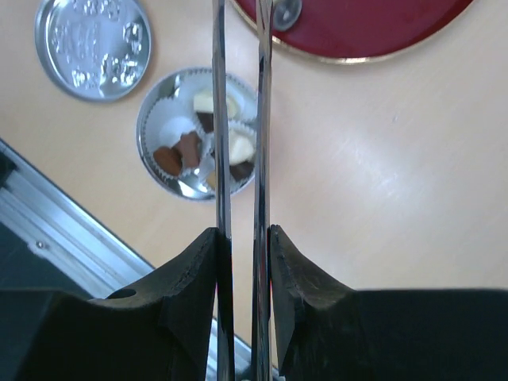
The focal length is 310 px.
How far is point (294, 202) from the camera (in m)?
0.37
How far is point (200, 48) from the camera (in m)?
0.35
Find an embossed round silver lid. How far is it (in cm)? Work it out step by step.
Location: (92, 43)
Edge pixels: (37, 50), (150, 50)
Size in the image = 150 - 37 = 113 px
Physical size ≈ 13.5 cm
Distance from the camera = focal length * physical size / size in the image = 310 * 13.5 / 113 = 37.0 cm
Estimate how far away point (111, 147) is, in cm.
38.1
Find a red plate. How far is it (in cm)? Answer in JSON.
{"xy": [336, 31], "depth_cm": 33.0}
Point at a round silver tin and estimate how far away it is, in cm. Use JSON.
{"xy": [189, 188], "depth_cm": 34.0}
